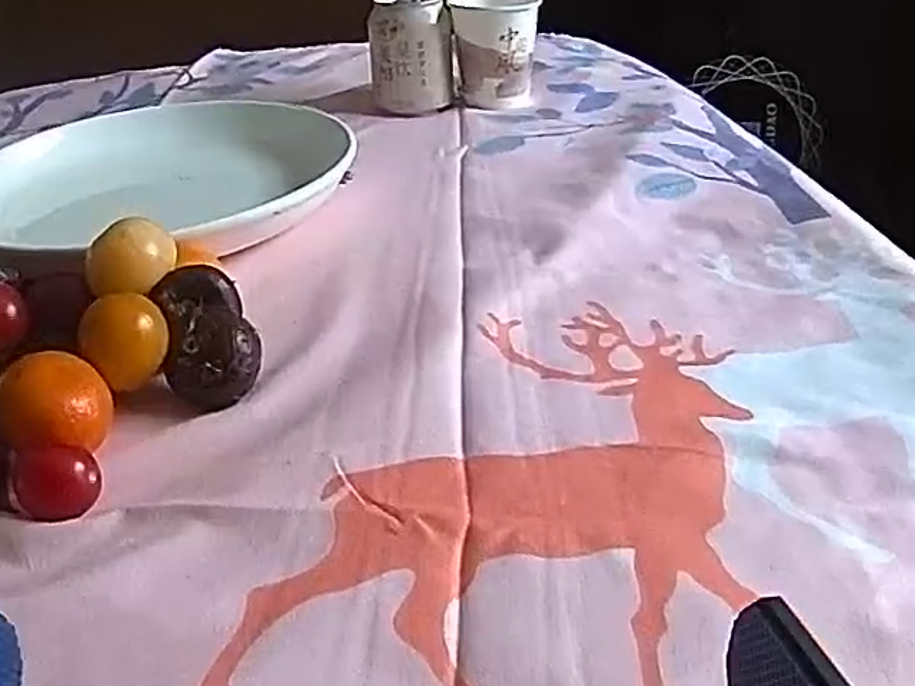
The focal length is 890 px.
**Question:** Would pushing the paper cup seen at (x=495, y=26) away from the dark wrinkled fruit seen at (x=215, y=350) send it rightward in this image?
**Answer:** yes

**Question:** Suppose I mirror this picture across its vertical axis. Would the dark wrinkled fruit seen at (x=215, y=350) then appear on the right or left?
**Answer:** right

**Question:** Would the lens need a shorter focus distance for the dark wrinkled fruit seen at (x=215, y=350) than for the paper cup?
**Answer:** yes

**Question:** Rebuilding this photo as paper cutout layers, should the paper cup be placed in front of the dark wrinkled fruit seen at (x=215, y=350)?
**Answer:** no

